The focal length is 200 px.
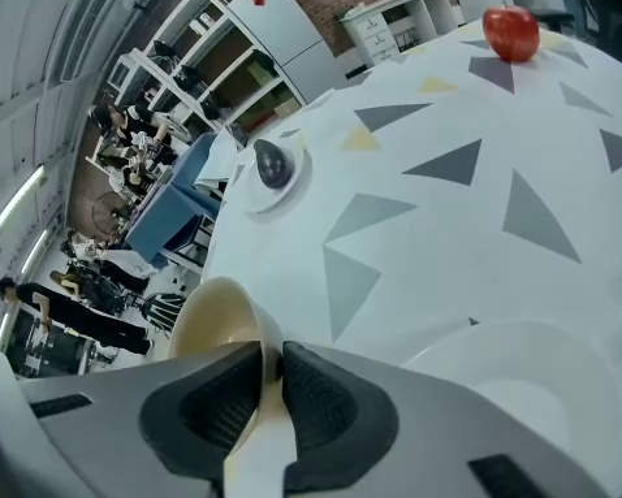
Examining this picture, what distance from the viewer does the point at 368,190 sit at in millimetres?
179

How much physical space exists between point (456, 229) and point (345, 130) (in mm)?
197

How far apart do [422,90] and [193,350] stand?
0.383m

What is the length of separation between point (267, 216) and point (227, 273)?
0.290 ft

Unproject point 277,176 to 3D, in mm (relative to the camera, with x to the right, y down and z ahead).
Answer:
(-38, -88, 226)

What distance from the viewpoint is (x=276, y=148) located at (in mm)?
242

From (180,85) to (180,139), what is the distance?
0.976 metres

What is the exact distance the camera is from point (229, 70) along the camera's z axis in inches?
59.10

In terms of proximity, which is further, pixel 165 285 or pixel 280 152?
pixel 165 285

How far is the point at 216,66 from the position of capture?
1.747 metres

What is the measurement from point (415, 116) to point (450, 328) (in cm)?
21.6

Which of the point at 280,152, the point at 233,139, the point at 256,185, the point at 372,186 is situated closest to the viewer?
the point at 372,186

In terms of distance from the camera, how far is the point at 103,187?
9.378ft

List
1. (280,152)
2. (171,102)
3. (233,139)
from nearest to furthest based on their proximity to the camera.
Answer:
(280,152), (233,139), (171,102)

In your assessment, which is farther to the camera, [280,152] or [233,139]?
[233,139]

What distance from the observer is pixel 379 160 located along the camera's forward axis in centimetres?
18.9

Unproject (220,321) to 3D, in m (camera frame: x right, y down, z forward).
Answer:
(-0.066, 0.056, 0.132)

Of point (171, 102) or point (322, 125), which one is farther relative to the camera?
point (171, 102)

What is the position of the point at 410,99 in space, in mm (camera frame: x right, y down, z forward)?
(134, -187, 209)

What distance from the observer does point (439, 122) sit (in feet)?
0.560

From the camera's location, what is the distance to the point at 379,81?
270 millimetres

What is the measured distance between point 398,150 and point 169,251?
66.48 inches

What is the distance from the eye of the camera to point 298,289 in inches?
6.55
